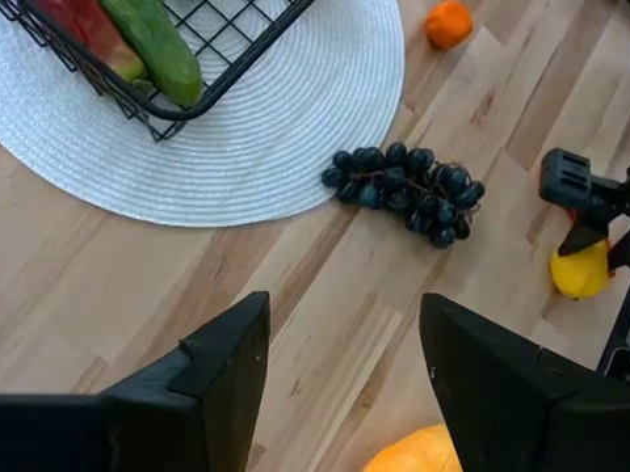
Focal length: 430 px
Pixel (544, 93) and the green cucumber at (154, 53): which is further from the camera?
pixel (544, 93)

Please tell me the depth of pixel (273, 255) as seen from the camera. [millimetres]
349 mm

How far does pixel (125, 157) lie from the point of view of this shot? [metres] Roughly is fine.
0.32 m

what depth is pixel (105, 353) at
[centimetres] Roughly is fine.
30 cm

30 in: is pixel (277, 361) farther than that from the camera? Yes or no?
no

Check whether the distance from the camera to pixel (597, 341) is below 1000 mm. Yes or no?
yes

